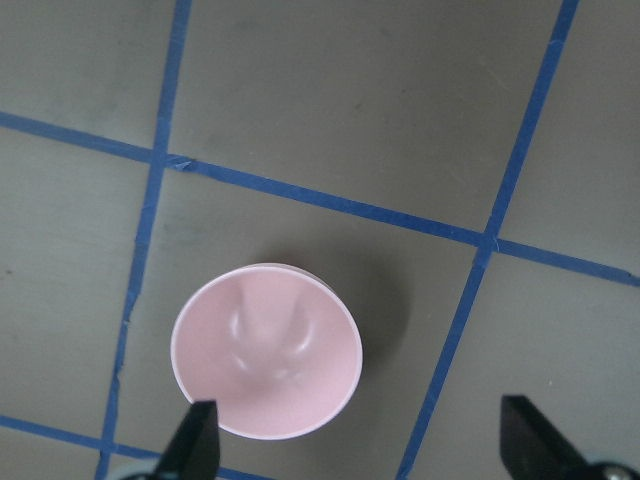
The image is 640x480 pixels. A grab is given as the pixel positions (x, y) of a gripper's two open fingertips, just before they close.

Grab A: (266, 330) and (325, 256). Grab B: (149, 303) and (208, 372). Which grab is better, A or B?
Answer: A

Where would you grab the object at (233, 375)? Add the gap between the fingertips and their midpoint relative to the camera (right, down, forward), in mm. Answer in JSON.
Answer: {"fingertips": [[154, 318], [269, 330]], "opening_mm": 79, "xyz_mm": [-74, 57, 316]}

